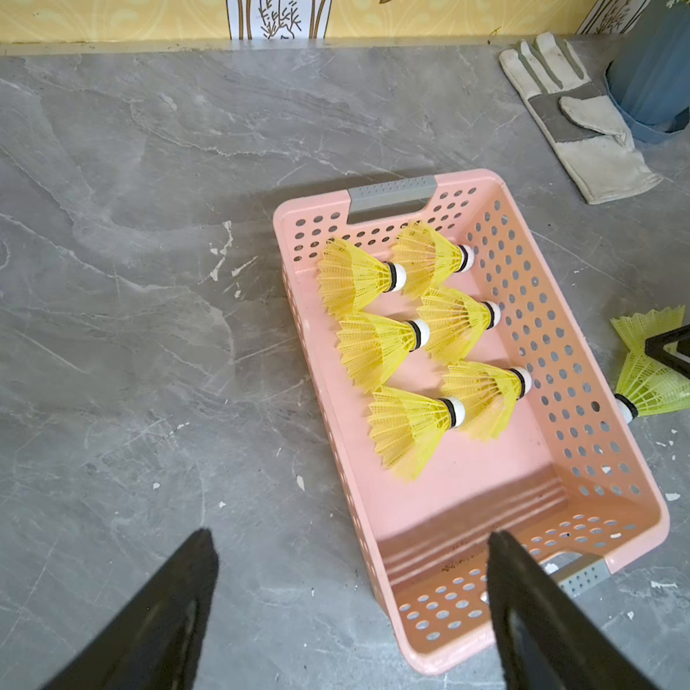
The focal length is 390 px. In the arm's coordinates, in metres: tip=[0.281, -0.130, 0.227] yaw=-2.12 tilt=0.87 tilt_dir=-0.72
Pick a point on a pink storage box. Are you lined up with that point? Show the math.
Pink storage box: at (558, 482)
Going straight down, the gripper lands at: (286, 517)
Gap right in the image ≈ 0.240 m
Gap up in the image ≈ 0.025 m
Image right, in the arm's axes = (cos(yaw), sin(yaw)) = (cos(-2.12), sin(-2.12)) = (-0.522, -0.853)
Image up, in the arm's axes = (-sin(yaw), cos(yaw)) = (0.853, -0.522)
Move = gap right × image right + gap up × image up = 0.240 × (-0.522, -0.853) + 0.025 × (0.853, -0.522) = (-0.104, -0.218) m
New position = tip + move = (0.281, -0.130) + (-0.104, -0.218) = (0.177, -0.348) m
Length of the move = √((-0.104)² + (-0.218)²) = 0.242 m
Lined up (within 0.02 m)? 0.242 ≥ 0.02, so no
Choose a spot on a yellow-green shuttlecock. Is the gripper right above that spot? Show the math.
Yellow-green shuttlecock: at (485, 386)
Going straight down, the gripper lands at: (286, 517)
Gap right in the image ≈ 0.160 m
Gap up in the image ≈ 0.095 m
Image right, in the arm's axes = (cos(yaw), sin(yaw)) = (cos(-2.12), sin(-2.12)) = (-0.522, -0.853)
Image up, in the arm's axes = (-sin(yaw), cos(yaw)) = (0.853, -0.522)
Move = gap right × image right + gap up × image up = 0.160 × (-0.522, -0.853) + 0.095 × (0.853, -0.522) = (-0.002, -0.186) m
New position = tip + move = (0.281, -0.130) + (-0.002, -0.186) = (0.279, -0.316) m
Length of the move = √((-0.002)² + (-0.186)²) = 0.186 m
Lined up (within 0.02 m)? 0.186 ≥ 0.02, so no
